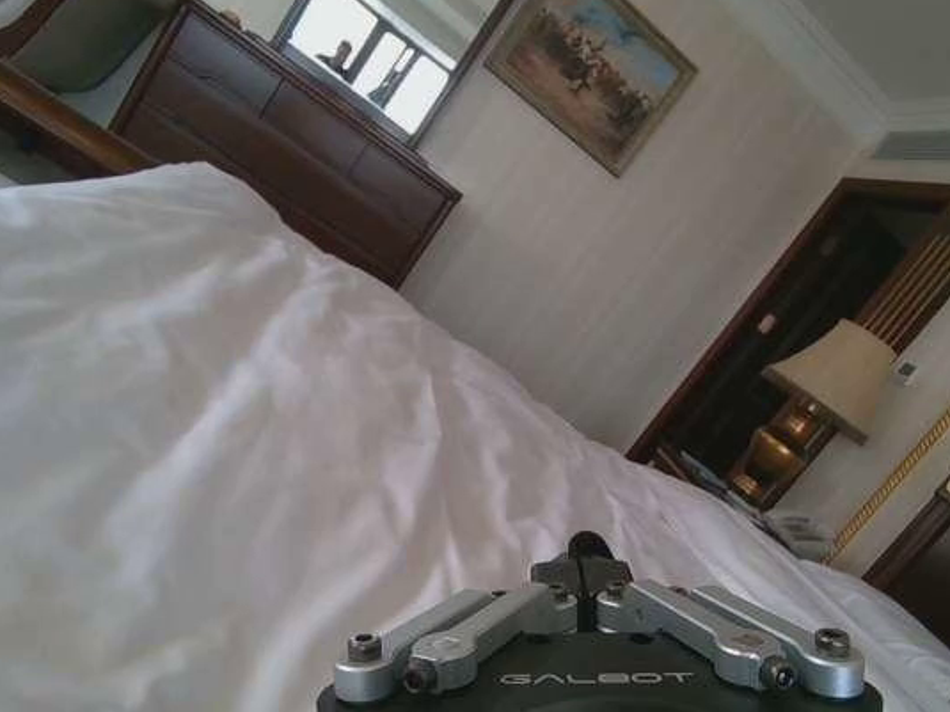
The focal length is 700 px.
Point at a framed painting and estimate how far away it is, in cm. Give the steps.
Pixel: (579, 52)
Endpoints: (547, 118), (636, 12)
Size in pixels = √((636 - 547)² + (118 - 12)²) = 138 px
Real size ≈ 60.0 cm
Depth = focal length · real size / size in pixels = 700 · 60.0 / 138 = 304.3 cm
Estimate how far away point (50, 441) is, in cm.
37.3
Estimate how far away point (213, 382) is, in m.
0.56
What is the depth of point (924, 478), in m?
2.24
